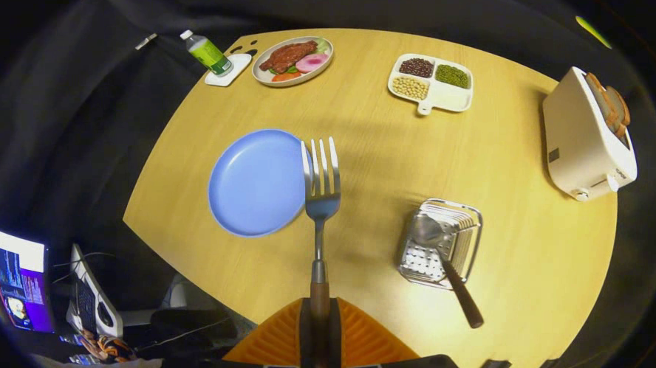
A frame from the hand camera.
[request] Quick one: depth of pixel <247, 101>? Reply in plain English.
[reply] From where the picture was taken, pixel <247, 101> is about 51 centimeters away.
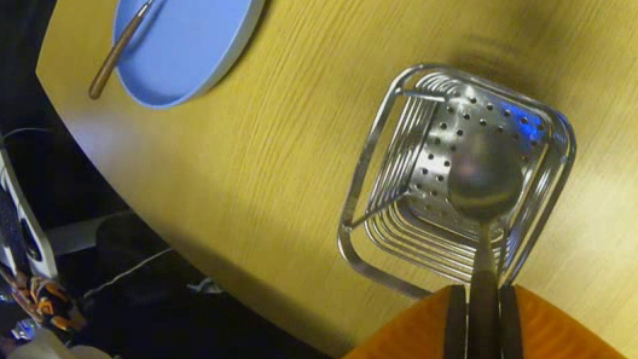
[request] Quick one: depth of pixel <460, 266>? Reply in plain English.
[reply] From where the picture was taken, pixel <460, 266> is about 24 centimeters away.
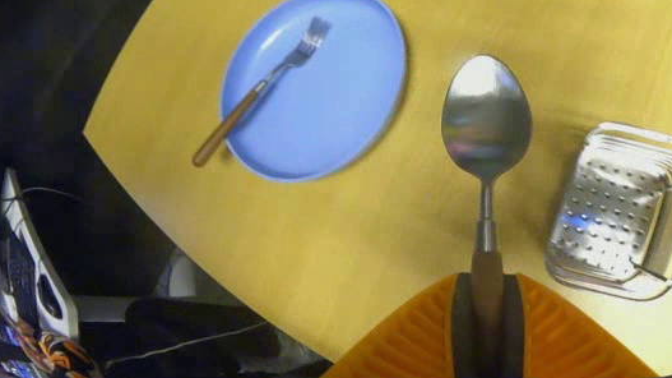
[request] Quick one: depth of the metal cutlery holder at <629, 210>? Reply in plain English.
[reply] From where the picture was taken, the metal cutlery holder at <629, 210> is about 22 centimeters away.
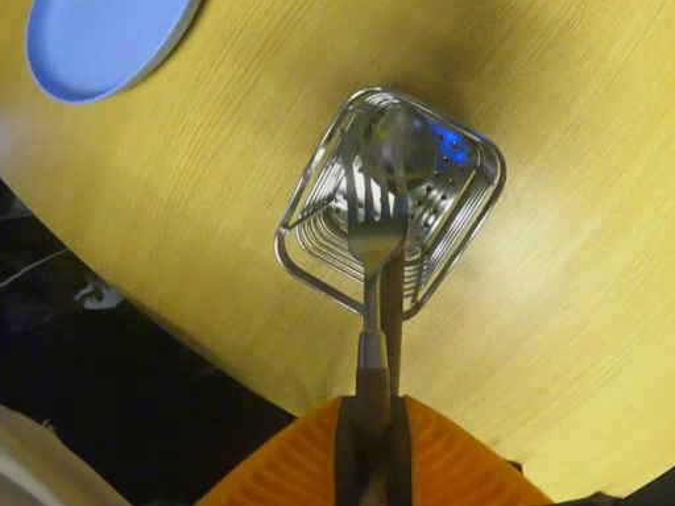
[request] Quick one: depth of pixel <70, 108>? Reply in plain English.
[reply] From where the picture was taken, pixel <70, 108> is about 32 centimeters away.
